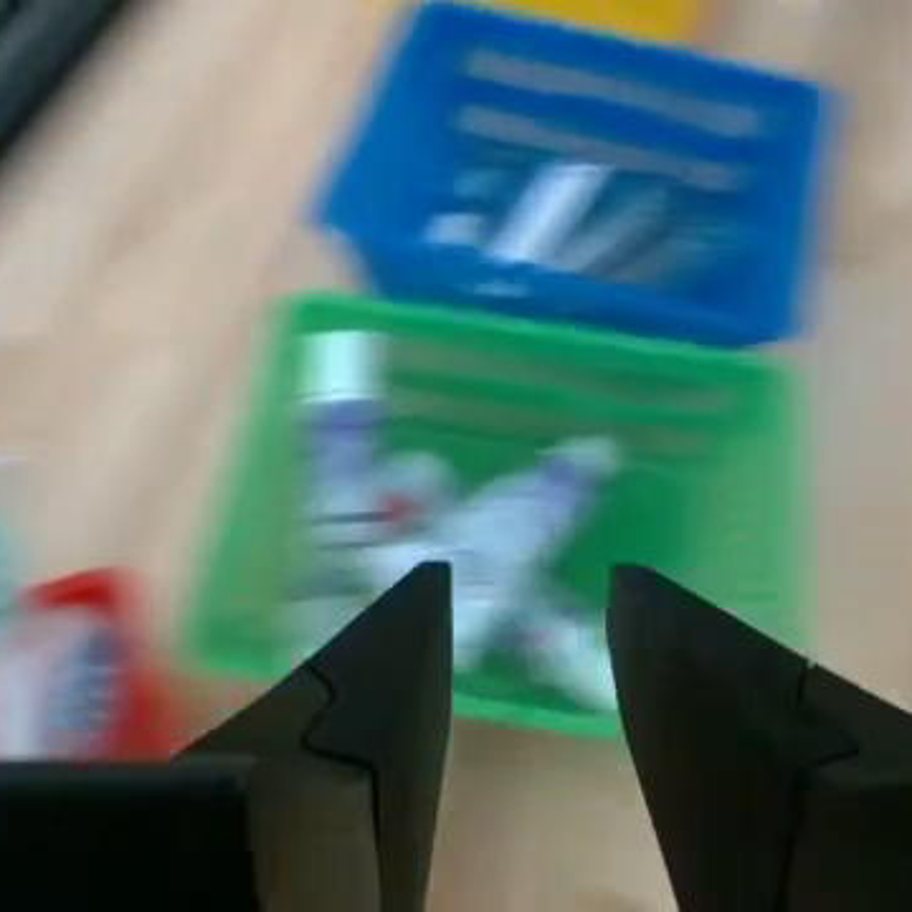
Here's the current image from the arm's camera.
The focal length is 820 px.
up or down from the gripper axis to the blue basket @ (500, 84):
up
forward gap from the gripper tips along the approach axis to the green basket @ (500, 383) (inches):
6
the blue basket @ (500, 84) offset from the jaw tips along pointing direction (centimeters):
25
